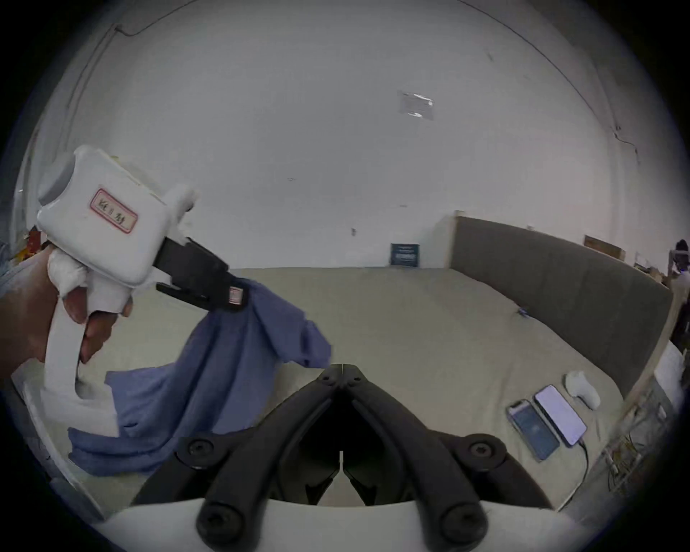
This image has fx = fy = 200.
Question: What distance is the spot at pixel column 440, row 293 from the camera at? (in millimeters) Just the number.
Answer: 725

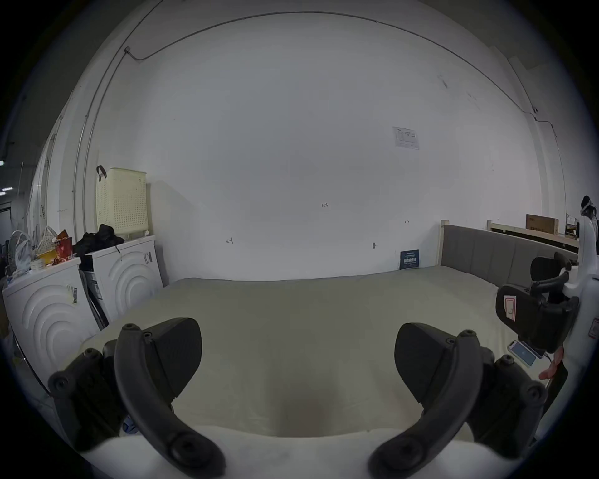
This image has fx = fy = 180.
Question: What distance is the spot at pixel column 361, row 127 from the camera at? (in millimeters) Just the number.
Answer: 1014

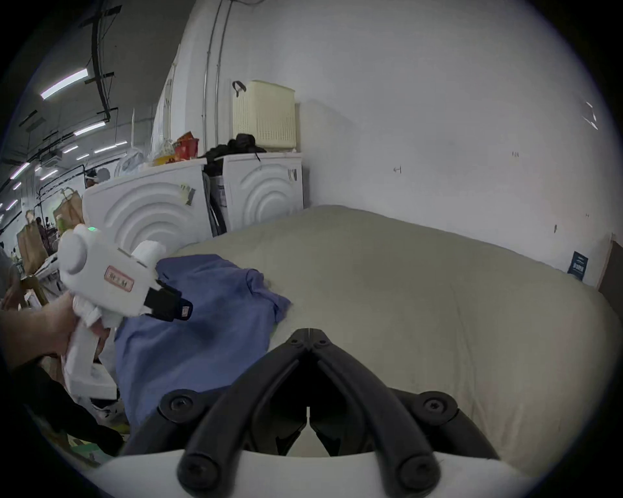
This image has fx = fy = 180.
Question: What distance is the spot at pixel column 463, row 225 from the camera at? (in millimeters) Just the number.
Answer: 722

